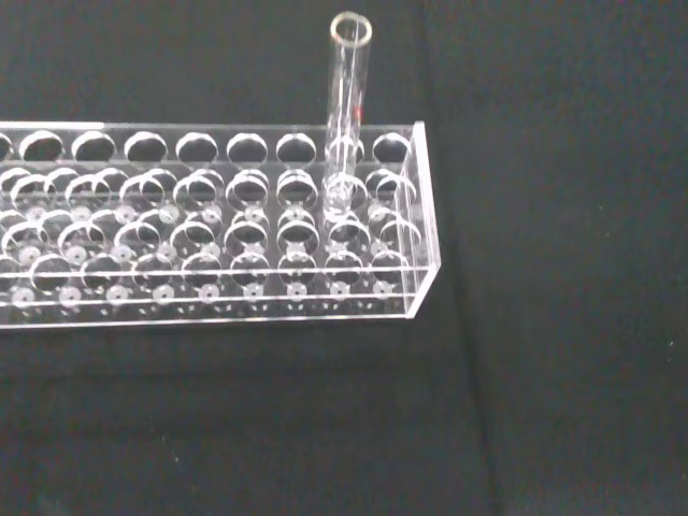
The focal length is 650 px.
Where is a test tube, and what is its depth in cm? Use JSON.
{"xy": [349, 29], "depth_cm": 26.1}
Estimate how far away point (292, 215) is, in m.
0.354
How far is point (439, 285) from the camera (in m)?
0.377
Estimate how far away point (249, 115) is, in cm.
41.5
